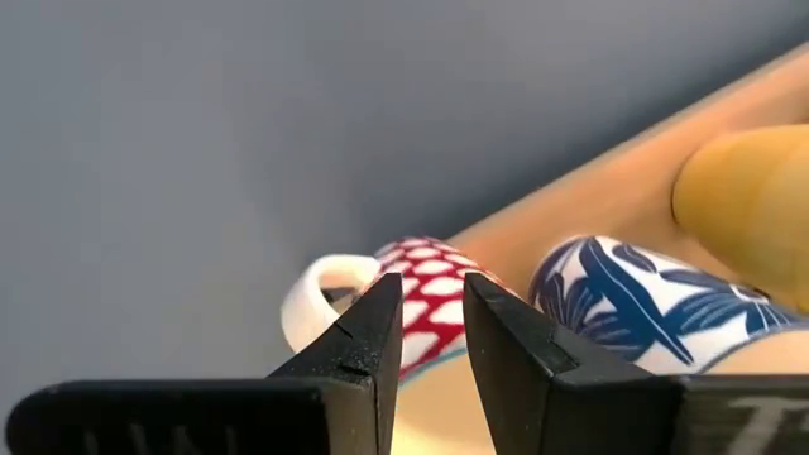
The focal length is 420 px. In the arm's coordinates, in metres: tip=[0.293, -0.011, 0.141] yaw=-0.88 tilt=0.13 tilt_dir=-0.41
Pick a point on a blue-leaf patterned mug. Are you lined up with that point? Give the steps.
Blue-leaf patterned mug: pixel (632, 310)
Spot straight below the gripper: (392, 185)
Gap right in the image ≈ 0.087 m
Gap up in the image ≈ -0.031 m
Image right, in the arm's axes = (cos(yaw), sin(yaw)) = (cos(-0.88), sin(-0.88)) = (0.637, -0.771)
Image up, in the arm's axes = (-sin(yaw), cos(yaw)) = (0.771, 0.637)
Move = gap right * image right + gap up * image up = 0.087 * (0.637, -0.771) + (-0.031) * (0.771, 0.637) = (0.032, -0.087) m
Target = tip + move = (0.293, -0.011) + (0.032, -0.087) = (0.325, -0.098) m
Length of the move = sqrt(0.032^2 + (-0.087)^2) = 0.093 m
Lined up (within 0.02 m)? 0.093 >= 0.02, so no
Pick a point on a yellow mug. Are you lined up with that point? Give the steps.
Yellow mug: pixel (746, 190)
Spot straight below the gripper: (392, 185)
Gap right in the image ≈ 0.161 m
Gap up in the image ≈ 0.010 m
Image right, in the arm's axes = (cos(yaw), sin(yaw)) = (cos(-0.88), sin(-0.88)) = (0.637, -0.771)
Image up, in the arm's axes = (-sin(yaw), cos(yaw)) = (0.771, 0.637)
Move = gap right * image right + gap up * image up = 0.161 * (0.637, -0.771) + 0.010 * (0.771, 0.637) = (0.110, -0.118) m
Target = tip + move = (0.293, -0.011) + (0.110, -0.118) = (0.403, -0.129) m
Length of the move = sqrt(0.110^2 + (-0.118)^2) = 0.161 m
Lined up (within 0.02 m)? 0.161 >= 0.02, so no
